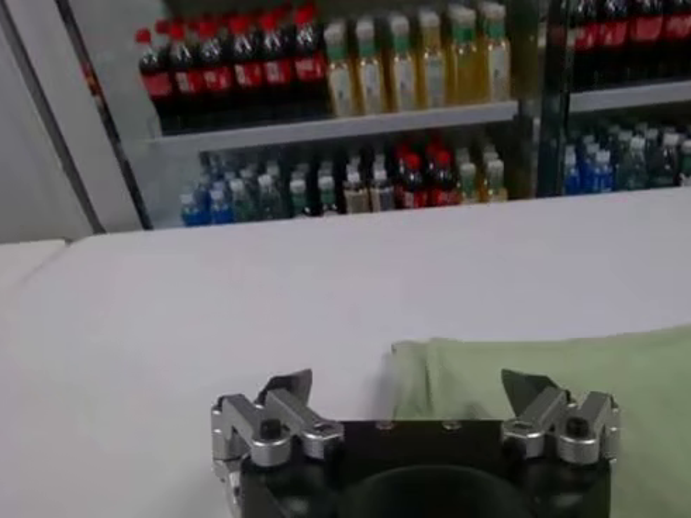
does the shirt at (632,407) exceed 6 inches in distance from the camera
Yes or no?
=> Yes
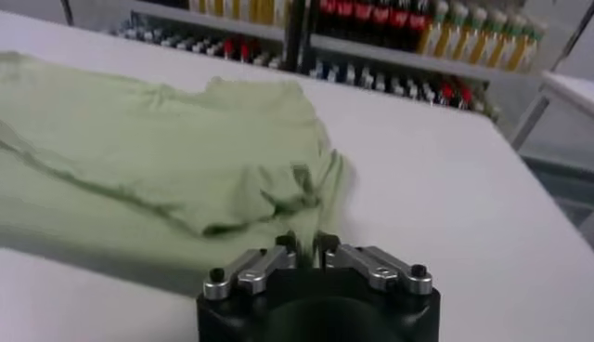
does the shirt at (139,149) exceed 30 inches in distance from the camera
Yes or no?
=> No
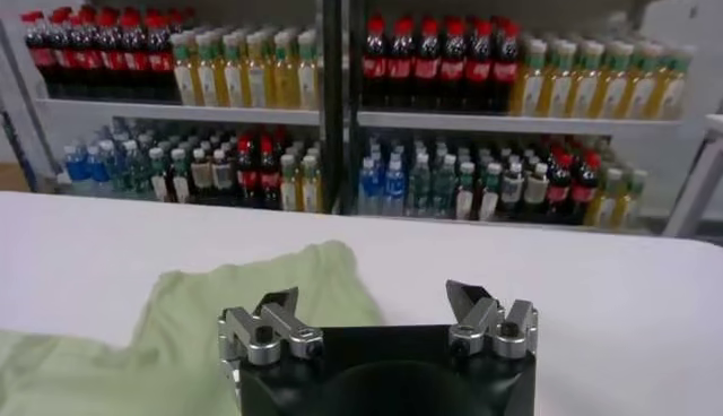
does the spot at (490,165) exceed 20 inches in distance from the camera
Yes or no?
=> Yes
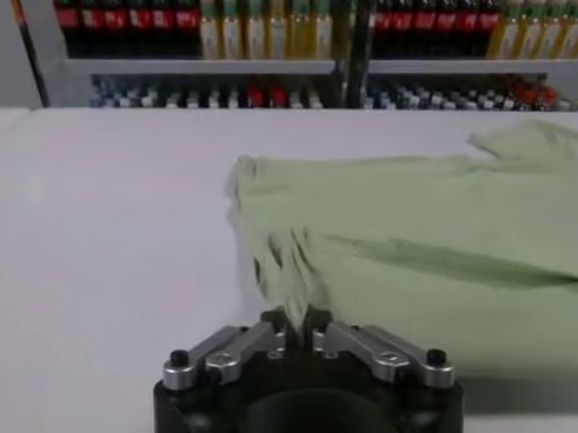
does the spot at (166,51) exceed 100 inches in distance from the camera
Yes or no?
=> No
